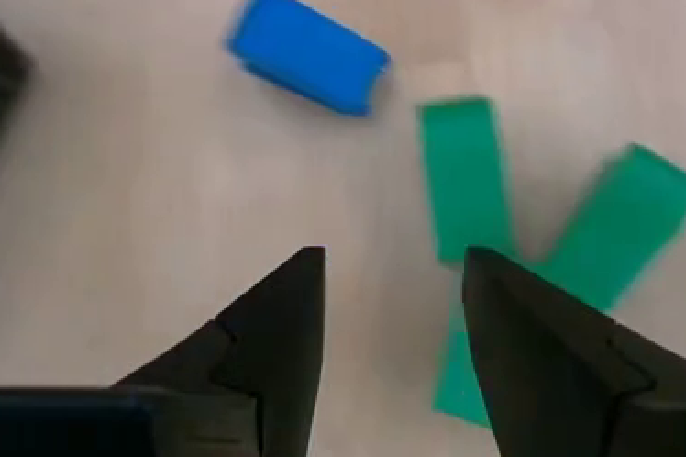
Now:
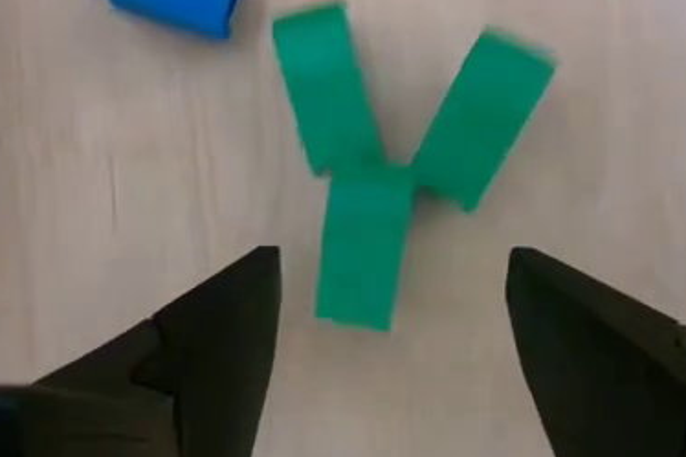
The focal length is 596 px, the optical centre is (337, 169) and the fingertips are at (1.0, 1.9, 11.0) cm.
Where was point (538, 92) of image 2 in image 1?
out of view
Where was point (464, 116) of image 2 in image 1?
[603, 224]
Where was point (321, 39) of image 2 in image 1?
[467, 131]
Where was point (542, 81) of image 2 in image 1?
out of view
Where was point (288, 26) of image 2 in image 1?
[437, 119]
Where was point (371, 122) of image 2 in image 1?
[506, 219]
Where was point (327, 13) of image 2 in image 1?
[473, 106]
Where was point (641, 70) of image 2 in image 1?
out of view
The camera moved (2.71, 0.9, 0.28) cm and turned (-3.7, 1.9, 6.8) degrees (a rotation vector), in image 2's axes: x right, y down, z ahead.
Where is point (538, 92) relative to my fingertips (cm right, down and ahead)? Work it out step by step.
In image 1: out of view, so can't triangulate
Depth by eye: about 12.7 cm
Right of the camera = (x - centre x) * depth / focal length = (538 - 337) * 12.7 / 596 = 4.3 cm
Down from the camera = (y - centre y) * depth / focal length = (92 - 169) * 12.7 / 596 = -1.6 cm
Offset = (right, down, depth) - fingertips = (4.3, -1.6, 12.7) - (1.0, 1.9, 11.0) = (3.3, -3.5, 1.7) cm
Would the fingertips close on that exact spot? no
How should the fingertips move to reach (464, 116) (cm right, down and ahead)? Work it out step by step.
In image 1: (603, 224)
Lens distortion: small
Without the rotation = (603, 224) rotated by (3.7, -1.9, -6.8) degrees = (581, 155)
Shift in x = 581 - 464 = 117 px
Pixels from centre = 581 - 337 = 244 px
Depth = (focal length * move right - pixels from centre * move ahead) / shift = (596 * 2.71 - 244 * 0.28) / 117 = (1615.16 - 68.32) / 117 = 1546.84 / 117 = 13.2 cm
Right of the camera = (x - centre x) * depth / focal length = (464 - 337) * 13.2 / 596 = 2.8 cm
Down from the camera = (y - centre y) * depth / focal length = (116 - 169) * 13.2 / 596 = -1.2 cm
Offset = (right, down, depth) - fingertips = (2.8, -1.2, 13.2) - (1.0, 1.9, 11.0) = (1.8, -3.1, 2.2) cm
Would the fingertips close on that exact spot? no
